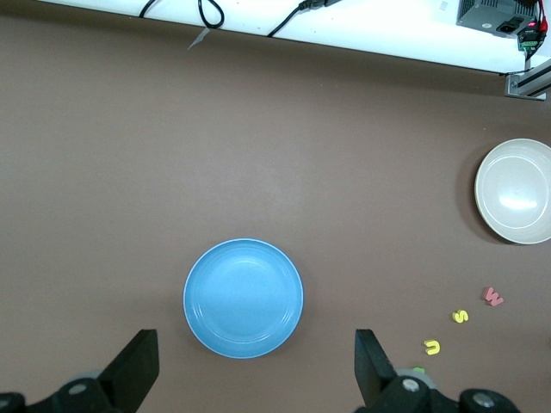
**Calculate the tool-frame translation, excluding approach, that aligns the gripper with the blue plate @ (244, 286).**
Left: 49 millimetres / down: 103 millimetres.

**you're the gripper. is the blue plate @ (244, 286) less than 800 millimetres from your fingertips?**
Yes.

